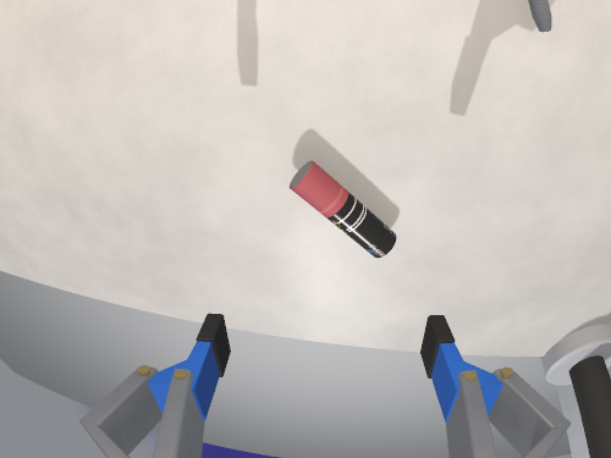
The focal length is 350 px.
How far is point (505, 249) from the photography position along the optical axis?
0.201 m

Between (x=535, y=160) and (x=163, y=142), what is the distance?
206mm

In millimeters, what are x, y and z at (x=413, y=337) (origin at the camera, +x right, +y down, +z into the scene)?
(89, 90, 273)

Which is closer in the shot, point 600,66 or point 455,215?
point 600,66

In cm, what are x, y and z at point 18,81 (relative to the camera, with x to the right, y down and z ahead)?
(-18.9, -9.7, 16.4)

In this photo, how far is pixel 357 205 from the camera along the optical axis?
18.2 centimetres

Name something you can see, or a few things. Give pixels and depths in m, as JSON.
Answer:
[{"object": "battery", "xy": [342, 209], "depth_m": 0.178}]

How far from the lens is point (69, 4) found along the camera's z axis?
0.439ft

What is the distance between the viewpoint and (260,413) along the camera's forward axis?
252.3 centimetres

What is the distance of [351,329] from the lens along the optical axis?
0.900 feet

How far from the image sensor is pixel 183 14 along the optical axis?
138 millimetres

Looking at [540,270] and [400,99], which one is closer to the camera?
[400,99]

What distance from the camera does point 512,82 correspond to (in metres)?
0.137

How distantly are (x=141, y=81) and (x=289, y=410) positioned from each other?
265.8 centimetres

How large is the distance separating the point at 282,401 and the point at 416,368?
102.6 cm

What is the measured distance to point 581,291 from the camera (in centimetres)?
21.5

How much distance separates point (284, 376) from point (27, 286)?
1854 mm
